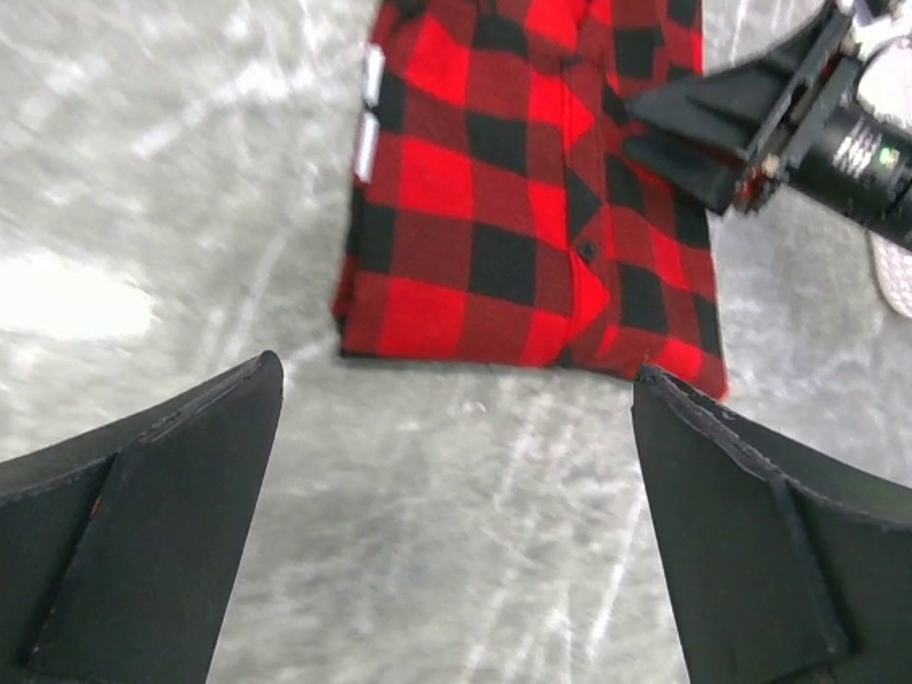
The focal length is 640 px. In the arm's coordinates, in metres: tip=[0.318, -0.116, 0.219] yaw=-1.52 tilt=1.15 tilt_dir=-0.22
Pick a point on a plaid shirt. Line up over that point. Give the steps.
Plaid shirt: pixel (509, 242)
Where the gripper would land: (266, 399)
Error right in the image ~ 0.109 m
Error up in the image ~ 0.086 m
Image right, in the arm's axes = (cos(yaw), sin(yaw)) = (cos(-1.52), sin(-1.52)) = (0.051, -0.999)
Image up, in the arm's axes = (-sin(yaw), cos(yaw)) = (0.999, 0.051)
Move = error right * image right + error up * image up = 0.109 * (0.051, -0.999) + 0.086 * (0.999, 0.051) = (0.091, -0.105) m
New position = tip + move = (0.318, -0.116) + (0.091, -0.105) = (0.409, -0.221) m
Length of the move = sqrt(0.091**2 + (-0.105)**2) = 0.139 m
Lined up before the move (within 0.02 m)? 0.139 >= 0.02, so no
